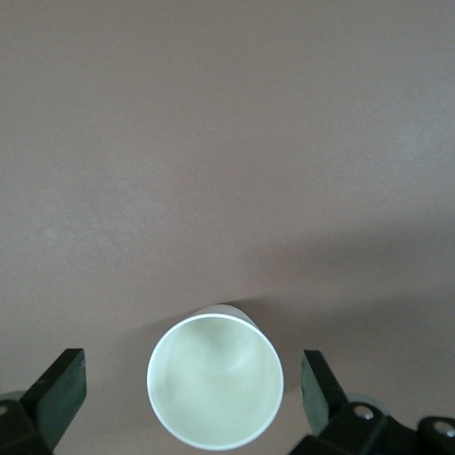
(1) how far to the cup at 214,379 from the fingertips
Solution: That's about 126 mm.
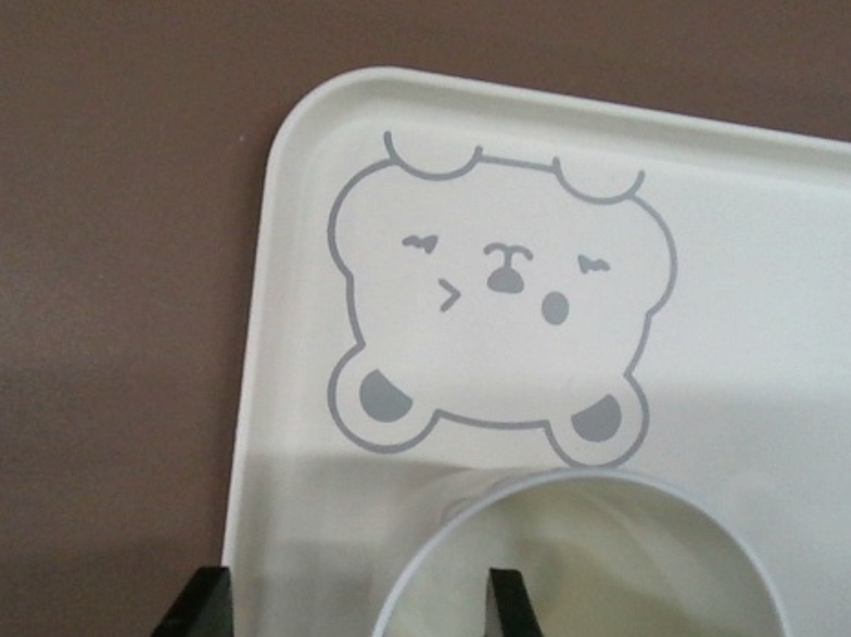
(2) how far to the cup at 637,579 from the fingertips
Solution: That's about 72 mm.
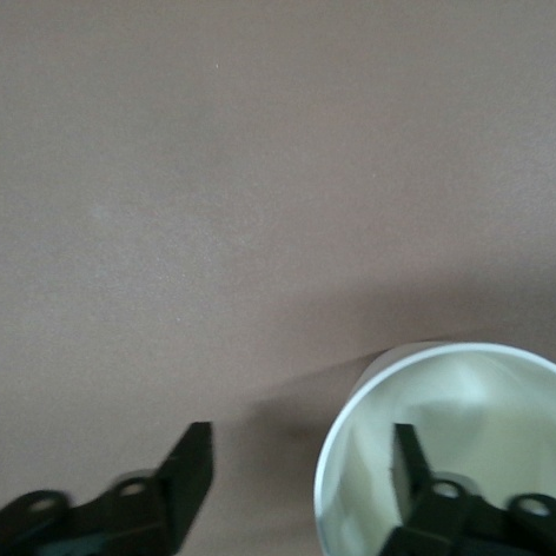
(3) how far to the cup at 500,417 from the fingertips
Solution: That's about 81 mm.
